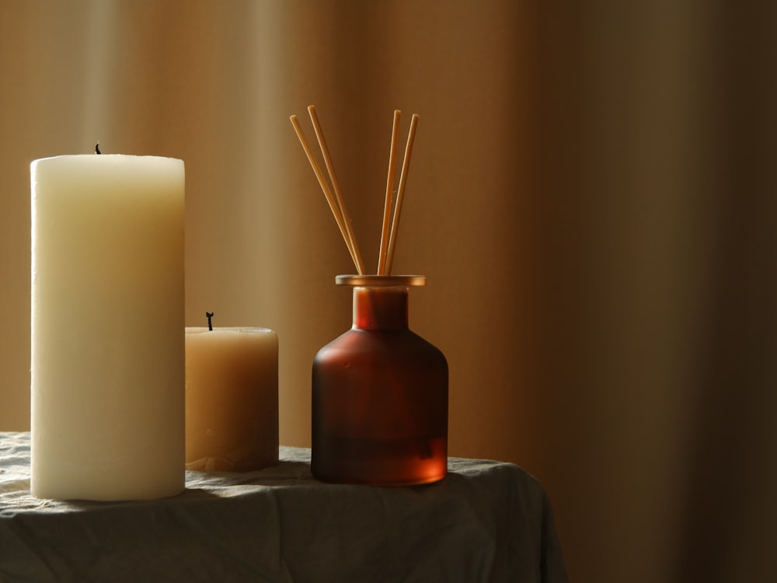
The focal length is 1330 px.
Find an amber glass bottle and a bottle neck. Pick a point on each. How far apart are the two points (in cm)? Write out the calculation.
Amber glass bottle: pixel (379, 393), depth ~ 63.4 cm
Bottle neck: pixel (380, 308), depth ~ 66.0 cm
Difference across the image ~ 4.0 cm
Depth difference = 66.0 - 63.4 = 2.6 cm
Distance = sqrt(difference across the image**2 + depth difference**2) = sqrt(4.0**2 + 2.6**2) = 4.8 cm
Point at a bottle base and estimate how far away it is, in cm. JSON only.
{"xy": [379, 460], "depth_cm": 63.5}
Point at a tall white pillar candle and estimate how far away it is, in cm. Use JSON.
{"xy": [107, 326], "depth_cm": 60.3}
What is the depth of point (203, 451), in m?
0.682
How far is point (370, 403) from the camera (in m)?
0.634
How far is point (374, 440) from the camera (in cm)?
63.5
